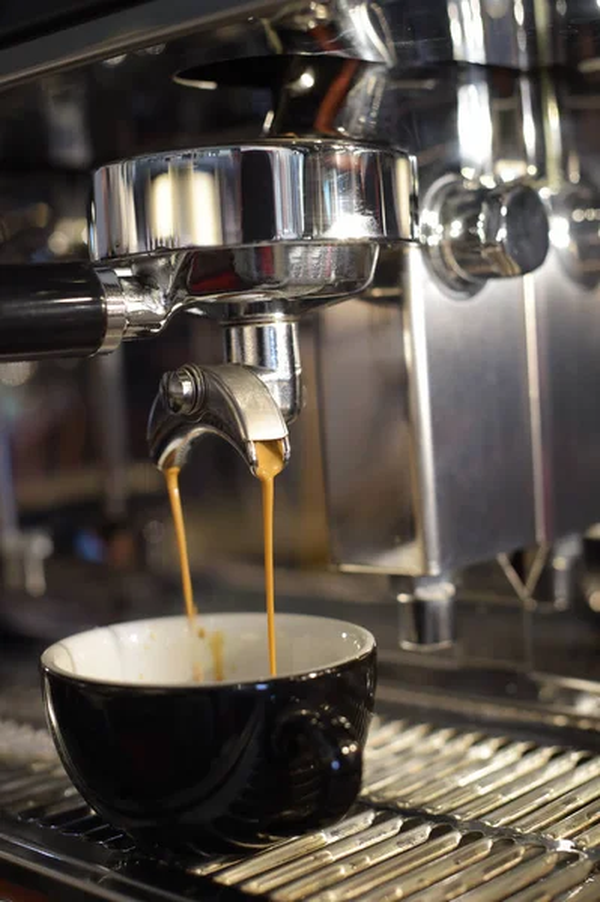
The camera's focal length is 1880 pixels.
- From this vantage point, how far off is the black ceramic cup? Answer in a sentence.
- It's about 45.8 cm away.
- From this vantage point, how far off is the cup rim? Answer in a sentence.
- It's about 45.8 cm away.
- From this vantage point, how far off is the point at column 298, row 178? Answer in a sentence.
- It's about 47.1 cm away.
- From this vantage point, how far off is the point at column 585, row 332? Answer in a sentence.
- It's about 59.0 cm away.
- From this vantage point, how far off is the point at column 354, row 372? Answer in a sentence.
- It's about 56.3 cm away.
